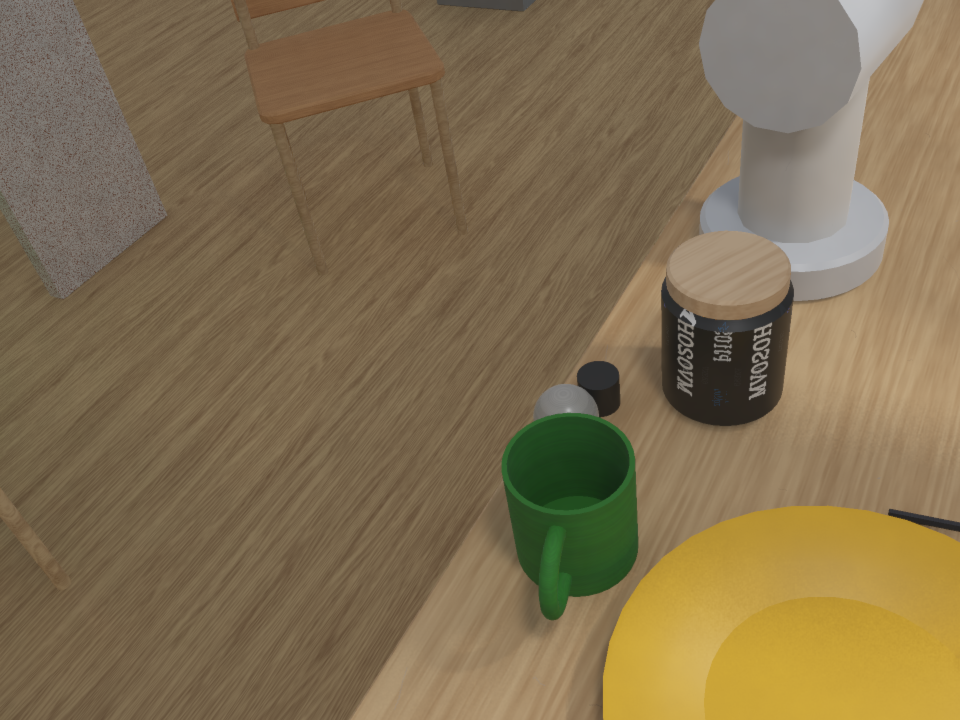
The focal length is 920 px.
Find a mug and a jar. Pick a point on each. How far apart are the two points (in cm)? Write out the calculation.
Mug: at (572, 480), depth ≈ 56.5 cm
Jar: at (725, 327), depth ≈ 54.4 cm
Difference in the image plane ≈ 12.8 cm
Depth difference = 56.5 - 54.4 = 2.1 cm
Distance = √(difference in the image plane² + depth difference²) = √(12.8² + 2.1²) = 13.0 cm
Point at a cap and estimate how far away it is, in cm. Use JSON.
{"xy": [601, 385], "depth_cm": 61.1}
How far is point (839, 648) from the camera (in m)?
0.48
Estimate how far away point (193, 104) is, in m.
3.23
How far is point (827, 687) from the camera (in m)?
0.46
